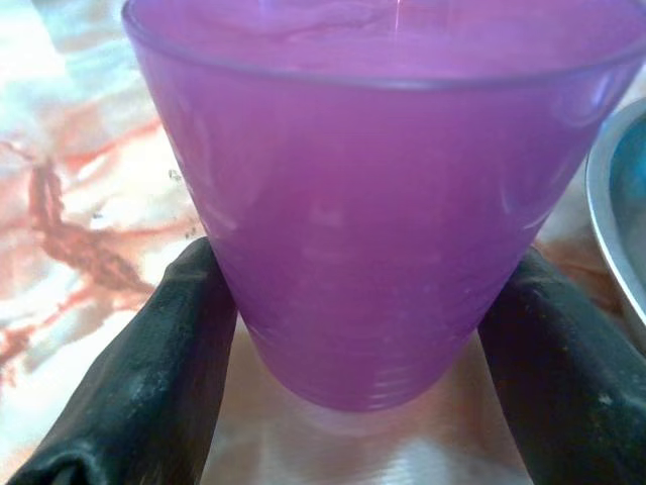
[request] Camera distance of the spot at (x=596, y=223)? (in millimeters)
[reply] Roughly 91 mm
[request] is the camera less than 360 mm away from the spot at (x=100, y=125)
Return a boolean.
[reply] True
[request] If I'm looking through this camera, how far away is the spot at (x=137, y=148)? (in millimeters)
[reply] Roughly 196 mm
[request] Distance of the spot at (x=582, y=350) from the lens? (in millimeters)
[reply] Roughly 58 mm
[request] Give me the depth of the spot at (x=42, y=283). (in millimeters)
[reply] Roughly 138 mm
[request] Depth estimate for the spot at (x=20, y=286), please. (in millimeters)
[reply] Roughly 137 mm
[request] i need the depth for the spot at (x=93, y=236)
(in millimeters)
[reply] Roughly 153 mm
